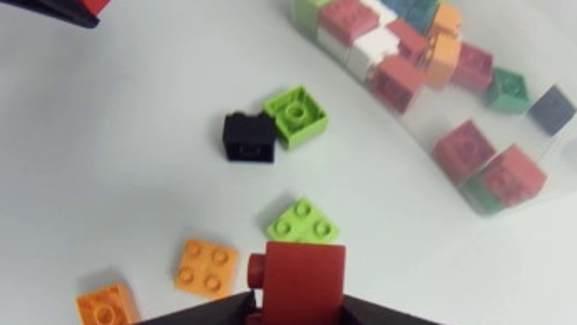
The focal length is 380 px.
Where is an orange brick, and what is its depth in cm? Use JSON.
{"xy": [208, 260], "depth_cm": 21.0}
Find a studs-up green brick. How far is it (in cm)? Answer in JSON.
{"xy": [301, 225], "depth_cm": 22.0}
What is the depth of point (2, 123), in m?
0.253
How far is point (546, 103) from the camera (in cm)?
13.7
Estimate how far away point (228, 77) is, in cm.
27.4
